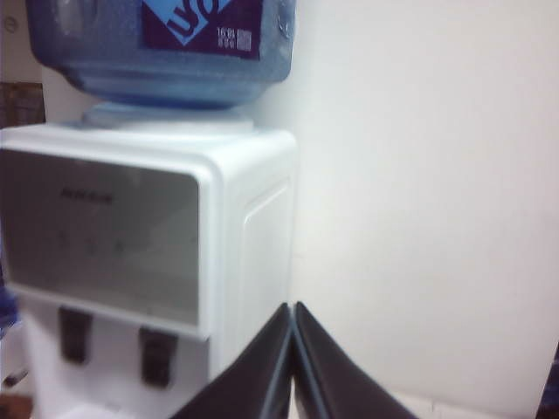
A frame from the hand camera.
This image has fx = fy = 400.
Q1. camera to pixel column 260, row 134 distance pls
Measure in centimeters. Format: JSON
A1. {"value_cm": 45.1}

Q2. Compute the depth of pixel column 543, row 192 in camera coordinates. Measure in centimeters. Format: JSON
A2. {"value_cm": 48.8}

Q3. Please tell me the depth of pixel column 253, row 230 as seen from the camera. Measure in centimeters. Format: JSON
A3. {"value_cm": 41.4}

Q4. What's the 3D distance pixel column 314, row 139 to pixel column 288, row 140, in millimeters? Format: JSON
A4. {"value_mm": 47}

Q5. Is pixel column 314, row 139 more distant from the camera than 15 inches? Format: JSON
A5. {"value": true}

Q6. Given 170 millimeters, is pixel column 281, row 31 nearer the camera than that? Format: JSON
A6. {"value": false}

